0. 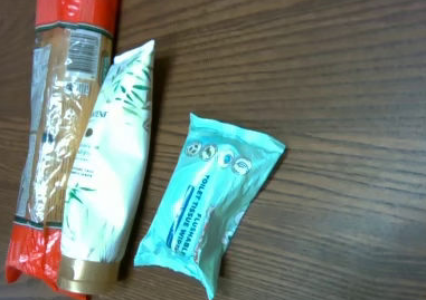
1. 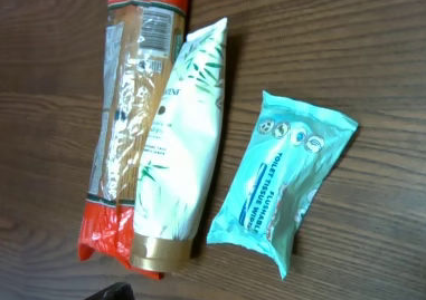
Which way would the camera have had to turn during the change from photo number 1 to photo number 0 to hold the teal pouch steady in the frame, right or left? Left
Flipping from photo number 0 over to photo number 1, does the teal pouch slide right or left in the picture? Right
